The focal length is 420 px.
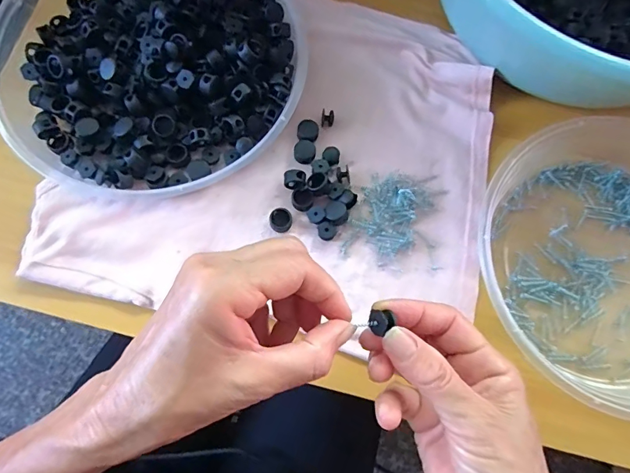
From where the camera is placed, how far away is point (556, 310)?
12.31 inches

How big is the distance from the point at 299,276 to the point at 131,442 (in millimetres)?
104

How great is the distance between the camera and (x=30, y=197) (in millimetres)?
307

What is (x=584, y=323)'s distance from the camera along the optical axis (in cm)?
31.0

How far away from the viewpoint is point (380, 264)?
0.32 metres

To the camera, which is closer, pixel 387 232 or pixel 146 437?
pixel 146 437

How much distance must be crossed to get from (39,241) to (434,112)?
1.052ft

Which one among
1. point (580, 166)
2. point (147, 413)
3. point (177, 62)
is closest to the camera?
point (147, 413)

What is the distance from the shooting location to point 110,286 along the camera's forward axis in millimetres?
294

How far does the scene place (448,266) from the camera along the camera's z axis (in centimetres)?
31.7

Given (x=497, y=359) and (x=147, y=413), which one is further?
(x=497, y=359)

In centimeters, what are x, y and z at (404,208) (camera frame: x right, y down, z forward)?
(6.7, -2.1, 31.8)

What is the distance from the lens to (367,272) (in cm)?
31.4

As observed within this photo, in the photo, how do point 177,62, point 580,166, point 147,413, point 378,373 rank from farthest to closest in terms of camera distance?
point 580,166, point 177,62, point 378,373, point 147,413

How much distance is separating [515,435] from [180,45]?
32.1 cm

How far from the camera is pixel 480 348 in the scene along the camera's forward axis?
0.23m

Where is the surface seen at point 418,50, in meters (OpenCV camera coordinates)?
(0.087, -0.157, 0.356)

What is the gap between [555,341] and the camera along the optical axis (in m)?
0.30

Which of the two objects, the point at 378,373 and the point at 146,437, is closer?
the point at 146,437

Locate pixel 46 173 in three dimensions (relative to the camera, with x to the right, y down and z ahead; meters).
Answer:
(-0.205, -0.048, 0.311)

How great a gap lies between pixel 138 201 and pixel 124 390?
16.9 centimetres

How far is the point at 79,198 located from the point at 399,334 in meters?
0.26

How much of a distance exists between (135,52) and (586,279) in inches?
14.90
